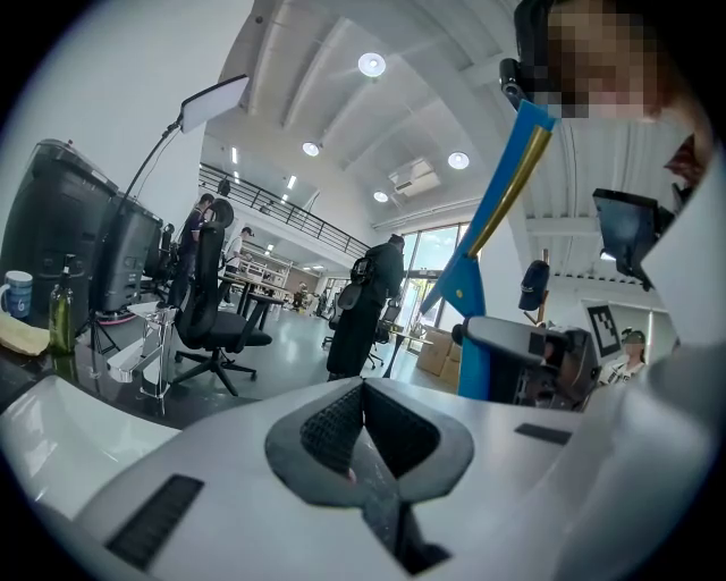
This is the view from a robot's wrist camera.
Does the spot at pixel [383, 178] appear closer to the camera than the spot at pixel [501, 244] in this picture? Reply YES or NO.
NO
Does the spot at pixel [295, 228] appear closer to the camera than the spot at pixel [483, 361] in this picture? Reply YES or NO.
NO
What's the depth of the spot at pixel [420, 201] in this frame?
Approximately 17.4 feet
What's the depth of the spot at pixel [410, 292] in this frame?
Approximately 18.8 feet
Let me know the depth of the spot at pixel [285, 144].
Approximately 14.7 feet
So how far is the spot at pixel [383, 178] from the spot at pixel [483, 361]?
Approximately 21.8 feet
